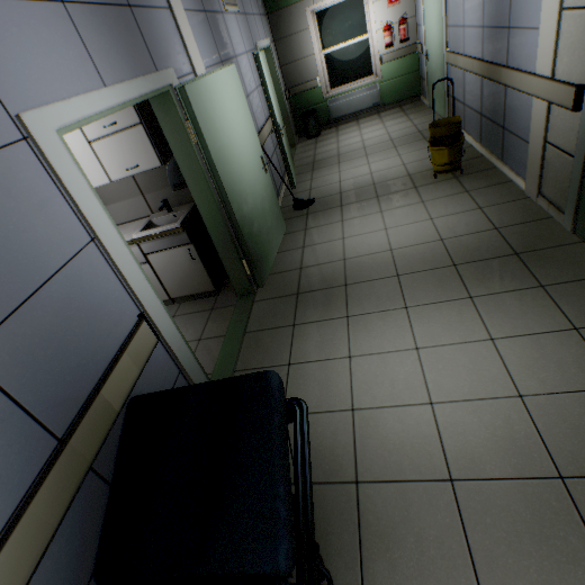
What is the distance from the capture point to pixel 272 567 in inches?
43.4

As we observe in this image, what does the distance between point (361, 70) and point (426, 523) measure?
9.41m

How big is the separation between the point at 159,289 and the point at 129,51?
7.92ft

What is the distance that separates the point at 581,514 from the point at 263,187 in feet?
13.0

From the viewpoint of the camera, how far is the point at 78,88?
186cm

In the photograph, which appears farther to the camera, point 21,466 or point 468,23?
point 468,23

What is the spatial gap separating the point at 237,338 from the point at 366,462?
1.70 meters

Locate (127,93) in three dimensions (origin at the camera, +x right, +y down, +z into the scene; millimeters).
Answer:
(-1035, -1235, 2246)

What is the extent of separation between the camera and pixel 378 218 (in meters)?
4.64

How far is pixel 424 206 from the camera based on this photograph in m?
4.56

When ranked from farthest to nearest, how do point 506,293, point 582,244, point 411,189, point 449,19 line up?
1. point 449,19
2. point 411,189
3. point 582,244
4. point 506,293

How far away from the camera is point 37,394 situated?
4.29ft

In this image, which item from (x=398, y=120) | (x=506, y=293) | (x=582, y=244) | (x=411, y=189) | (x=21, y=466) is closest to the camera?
(x=21, y=466)

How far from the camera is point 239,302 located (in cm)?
392

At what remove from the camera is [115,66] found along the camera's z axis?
7.30ft

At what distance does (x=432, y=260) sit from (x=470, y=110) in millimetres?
3271

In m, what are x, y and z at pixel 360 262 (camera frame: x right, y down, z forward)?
(0.72, -0.31, 3.94)

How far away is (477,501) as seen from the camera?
1838 millimetres

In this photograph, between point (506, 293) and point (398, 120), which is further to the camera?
point (398, 120)

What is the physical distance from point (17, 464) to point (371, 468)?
176 centimetres

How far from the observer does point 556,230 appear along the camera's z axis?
11.4ft

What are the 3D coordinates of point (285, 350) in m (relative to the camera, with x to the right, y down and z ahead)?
(-0.07, 0.51, 3.13)

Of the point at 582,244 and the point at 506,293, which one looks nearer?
the point at 506,293
